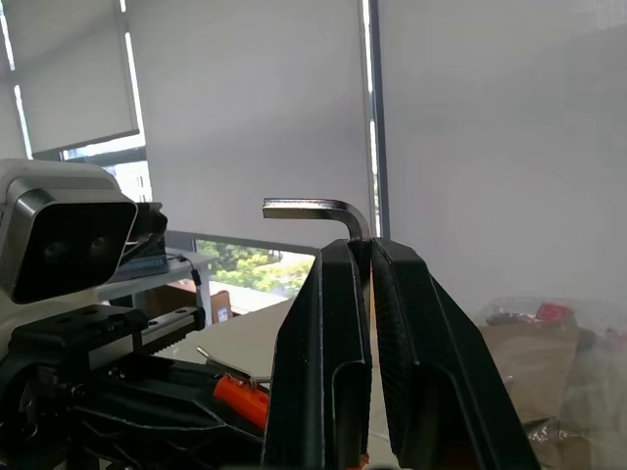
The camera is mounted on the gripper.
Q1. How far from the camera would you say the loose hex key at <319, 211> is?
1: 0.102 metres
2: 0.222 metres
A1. 1: 0.102 metres

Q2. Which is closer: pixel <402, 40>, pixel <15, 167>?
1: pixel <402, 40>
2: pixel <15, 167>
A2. 2: pixel <15, 167>

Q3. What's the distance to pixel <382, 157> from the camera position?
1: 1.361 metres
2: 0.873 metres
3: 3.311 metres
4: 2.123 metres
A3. 2: 0.873 metres

